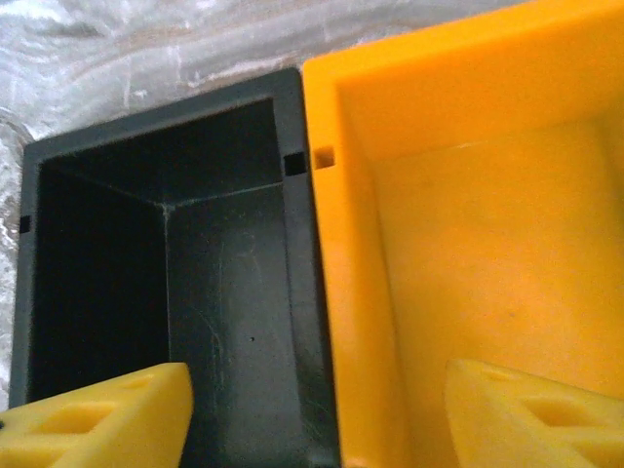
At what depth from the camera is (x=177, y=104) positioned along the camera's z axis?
139 millimetres

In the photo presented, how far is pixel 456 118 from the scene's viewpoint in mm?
153

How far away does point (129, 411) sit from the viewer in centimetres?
6.7

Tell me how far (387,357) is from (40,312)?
13.0cm

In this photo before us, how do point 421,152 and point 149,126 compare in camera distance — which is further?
point 421,152

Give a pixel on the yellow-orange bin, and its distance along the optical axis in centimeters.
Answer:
[488,244], 16.9 centimeters

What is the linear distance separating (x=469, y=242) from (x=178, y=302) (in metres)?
0.151

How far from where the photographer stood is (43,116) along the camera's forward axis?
0.267 m

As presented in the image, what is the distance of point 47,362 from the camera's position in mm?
140

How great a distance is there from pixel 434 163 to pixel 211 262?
4.91 inches

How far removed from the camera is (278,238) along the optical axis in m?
0.196

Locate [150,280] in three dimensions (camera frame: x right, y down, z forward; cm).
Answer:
(-8.5, 2.4, 19.8)

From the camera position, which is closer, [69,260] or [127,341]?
[69,260]

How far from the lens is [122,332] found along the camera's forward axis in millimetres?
175

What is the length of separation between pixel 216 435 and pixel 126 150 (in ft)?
0.461

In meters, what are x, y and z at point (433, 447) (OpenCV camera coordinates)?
(0.051, 0.091, 0.162)

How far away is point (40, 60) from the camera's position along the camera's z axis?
0.278 meters

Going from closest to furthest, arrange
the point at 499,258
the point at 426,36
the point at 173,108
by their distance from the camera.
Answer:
the point at 426,36 → the point at 173,108 → the point at 499,258
